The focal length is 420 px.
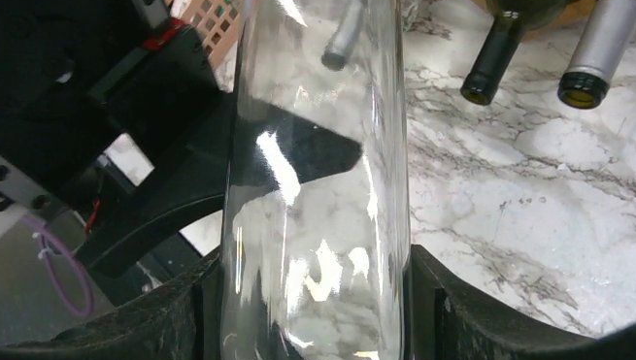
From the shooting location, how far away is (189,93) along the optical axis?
0.189 meters

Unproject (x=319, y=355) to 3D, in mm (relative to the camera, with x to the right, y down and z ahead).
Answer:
(1, 50, 117)

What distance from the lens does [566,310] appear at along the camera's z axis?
354 mm

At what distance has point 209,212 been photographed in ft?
0.600

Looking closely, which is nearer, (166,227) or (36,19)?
(36,19)

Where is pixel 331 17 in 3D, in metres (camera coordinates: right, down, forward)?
(0.005, -0.057, 0.151)

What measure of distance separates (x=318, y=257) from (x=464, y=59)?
0.403 m

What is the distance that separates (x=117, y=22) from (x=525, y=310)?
0.377 meters

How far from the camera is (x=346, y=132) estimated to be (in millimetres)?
141

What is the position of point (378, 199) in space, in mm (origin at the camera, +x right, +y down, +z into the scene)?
(19, 6, 135)

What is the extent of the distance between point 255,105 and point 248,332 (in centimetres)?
7.4

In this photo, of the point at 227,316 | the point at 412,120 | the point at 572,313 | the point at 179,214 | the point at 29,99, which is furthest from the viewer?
the point at 412,120

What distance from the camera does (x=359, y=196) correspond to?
13.4 cm

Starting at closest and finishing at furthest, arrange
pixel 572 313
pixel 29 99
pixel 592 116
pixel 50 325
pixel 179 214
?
pixel 29 99, pixel 179 214, pixel 572 313, pixel 592 116, pixel 50 325

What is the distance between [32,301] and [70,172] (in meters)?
0.546

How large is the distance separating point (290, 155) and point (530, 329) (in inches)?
3.50

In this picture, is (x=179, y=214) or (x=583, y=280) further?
(x=583, y=280)

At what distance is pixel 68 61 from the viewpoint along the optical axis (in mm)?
138

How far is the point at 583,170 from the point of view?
382 millimetres

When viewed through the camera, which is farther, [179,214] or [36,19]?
[179,214]

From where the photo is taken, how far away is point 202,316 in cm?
9.8

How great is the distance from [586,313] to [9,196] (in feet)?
1.341

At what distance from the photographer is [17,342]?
0.577m
